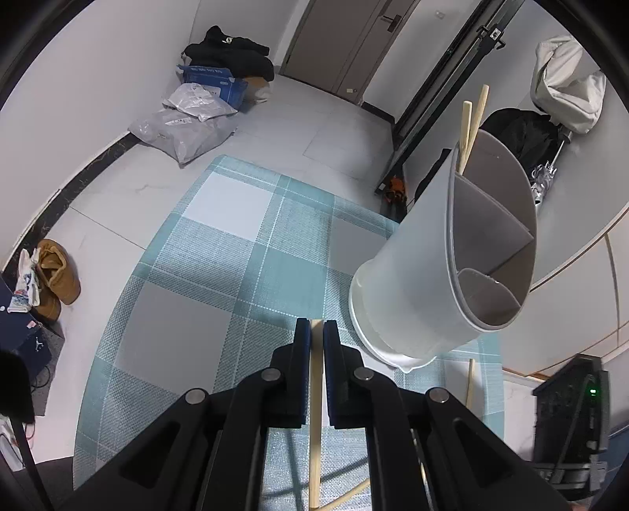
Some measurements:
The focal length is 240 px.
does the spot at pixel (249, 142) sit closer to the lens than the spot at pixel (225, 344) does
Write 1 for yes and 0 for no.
0

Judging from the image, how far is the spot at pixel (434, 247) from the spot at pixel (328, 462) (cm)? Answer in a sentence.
The actual distance between the spot at pixel (434, 247) and the spot at pixel (328, 462) is close to 16.5cm.

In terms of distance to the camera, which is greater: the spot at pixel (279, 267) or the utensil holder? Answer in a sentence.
Out of the spot at pixel (279, 267) and the utensil holder, the one further from the camera is the spot at pixel (279, 267).

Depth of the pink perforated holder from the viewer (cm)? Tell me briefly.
This photo doesn't show any pink perforated holder.

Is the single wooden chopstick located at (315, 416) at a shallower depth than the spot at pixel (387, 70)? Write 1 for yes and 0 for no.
1

